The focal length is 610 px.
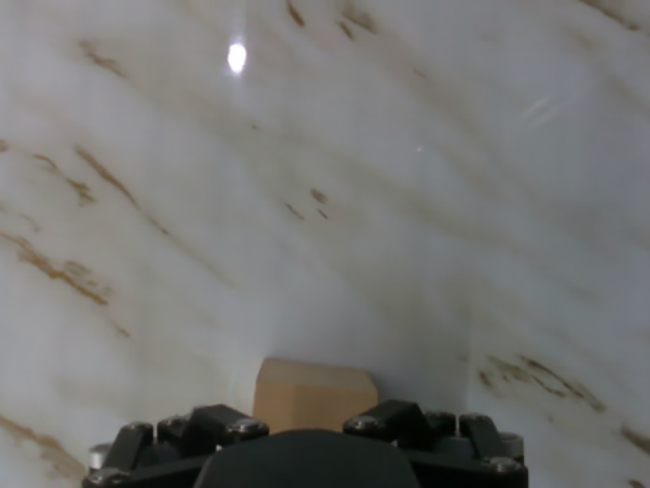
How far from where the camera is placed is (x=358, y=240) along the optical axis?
35.7 centimetres

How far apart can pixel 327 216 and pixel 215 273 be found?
0.073 meters

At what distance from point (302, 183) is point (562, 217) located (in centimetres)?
15.3

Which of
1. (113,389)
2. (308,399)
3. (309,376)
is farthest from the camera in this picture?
(113,389)

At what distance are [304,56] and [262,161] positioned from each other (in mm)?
67

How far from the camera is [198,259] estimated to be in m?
0.354

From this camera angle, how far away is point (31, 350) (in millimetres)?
351

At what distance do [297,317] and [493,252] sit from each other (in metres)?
0.121

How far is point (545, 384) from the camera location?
358 mm

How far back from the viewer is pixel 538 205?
36.0cm

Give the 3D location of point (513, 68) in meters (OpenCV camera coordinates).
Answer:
(0.111, -0.103, 0.361)

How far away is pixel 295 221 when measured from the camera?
0.356 metres

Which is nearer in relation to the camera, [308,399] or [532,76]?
[308,399]

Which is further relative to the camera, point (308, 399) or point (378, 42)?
point (378, 42)

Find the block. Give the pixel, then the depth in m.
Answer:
[313, 393], 0.296 m

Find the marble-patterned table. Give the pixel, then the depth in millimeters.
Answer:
(423, 204), 358 millimeters

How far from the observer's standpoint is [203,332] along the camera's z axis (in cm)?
35.4

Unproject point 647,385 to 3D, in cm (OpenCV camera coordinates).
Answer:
(18.7, 8.2, 35.9)

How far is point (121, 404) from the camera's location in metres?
0.352
